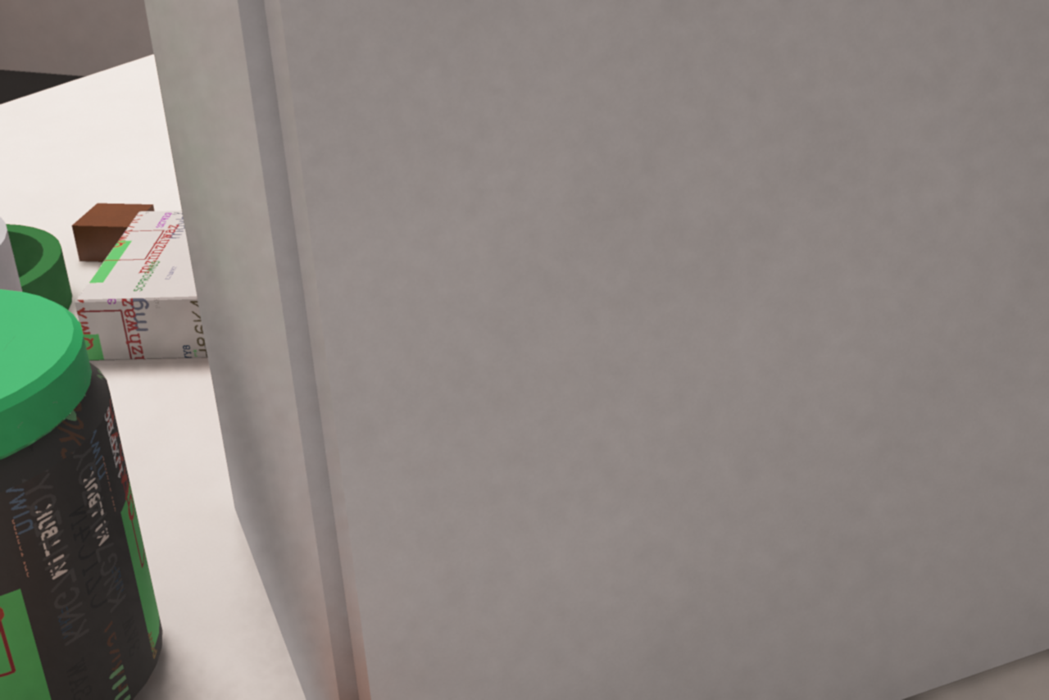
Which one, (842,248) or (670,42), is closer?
(670,42)

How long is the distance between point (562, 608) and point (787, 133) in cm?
11.4

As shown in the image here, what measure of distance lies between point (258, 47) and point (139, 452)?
28.8cm

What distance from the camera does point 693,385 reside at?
29.1 cm

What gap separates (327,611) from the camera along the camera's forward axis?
0.979 feet

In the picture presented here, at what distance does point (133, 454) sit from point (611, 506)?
0.839 feet

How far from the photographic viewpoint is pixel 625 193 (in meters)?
0.264

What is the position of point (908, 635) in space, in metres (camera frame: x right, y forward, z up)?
(0.099, 0.353, -0.074)

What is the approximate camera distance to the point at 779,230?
0.282m

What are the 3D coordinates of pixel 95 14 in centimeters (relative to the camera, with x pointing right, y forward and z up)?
(-122.1, 389.2, 95.5)

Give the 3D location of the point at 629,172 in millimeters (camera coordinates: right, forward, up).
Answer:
(20, 262, 34)

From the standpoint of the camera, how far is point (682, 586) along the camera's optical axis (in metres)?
0.315

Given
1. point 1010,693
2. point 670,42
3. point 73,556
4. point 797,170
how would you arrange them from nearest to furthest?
point 670,42, point 797,170, point 73,556, point 1010,693

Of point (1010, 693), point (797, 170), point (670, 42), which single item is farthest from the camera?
point (1010, 693)

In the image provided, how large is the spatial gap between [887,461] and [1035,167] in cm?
7.5

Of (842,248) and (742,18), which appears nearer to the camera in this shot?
(742,18)

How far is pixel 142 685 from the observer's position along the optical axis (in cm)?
37.7

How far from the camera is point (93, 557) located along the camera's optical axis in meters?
0.348

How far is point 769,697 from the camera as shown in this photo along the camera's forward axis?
1.127 ft

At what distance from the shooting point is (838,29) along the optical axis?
10.46 inches

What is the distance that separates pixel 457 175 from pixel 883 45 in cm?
9.1

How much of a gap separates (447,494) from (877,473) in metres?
0.109
